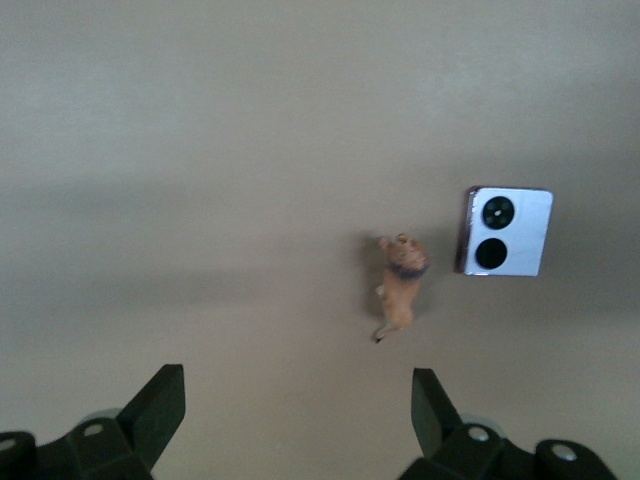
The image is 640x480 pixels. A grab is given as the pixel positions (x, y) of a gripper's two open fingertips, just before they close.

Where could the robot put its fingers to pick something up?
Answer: [[376, 280], [427, 283]]

